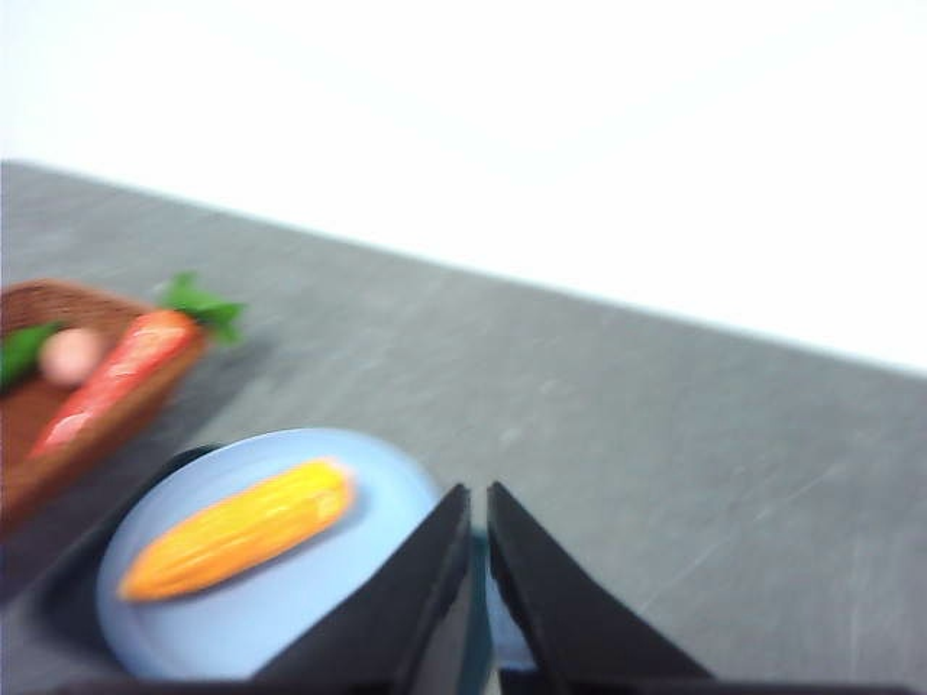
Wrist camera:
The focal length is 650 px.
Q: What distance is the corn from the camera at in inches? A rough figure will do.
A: Roughly 15 inches from the viewpoint.
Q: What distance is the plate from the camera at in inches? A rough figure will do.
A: Roughly 15 inches from the viewpoint.
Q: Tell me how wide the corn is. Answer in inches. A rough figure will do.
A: 2 inches
